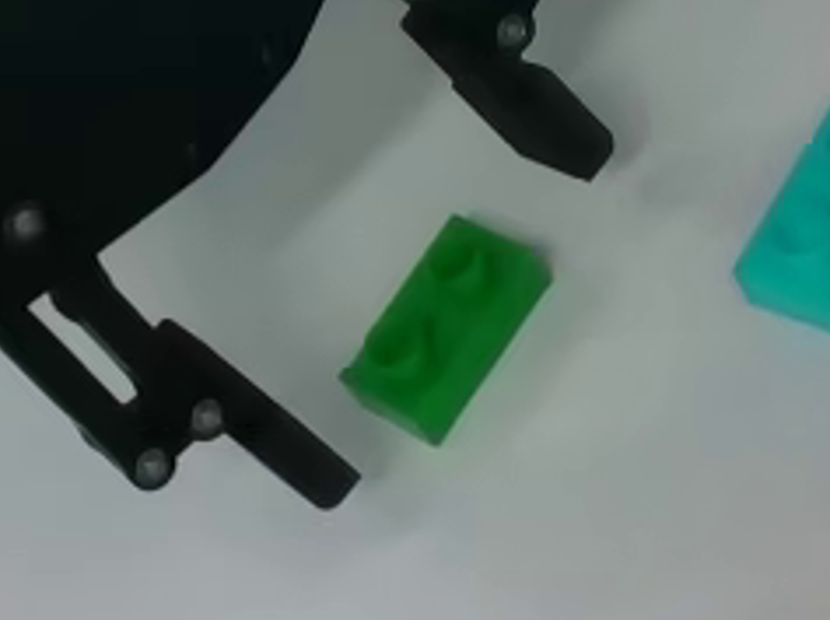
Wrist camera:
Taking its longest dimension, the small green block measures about 3.2 cm.
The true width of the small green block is 1.7 cm.
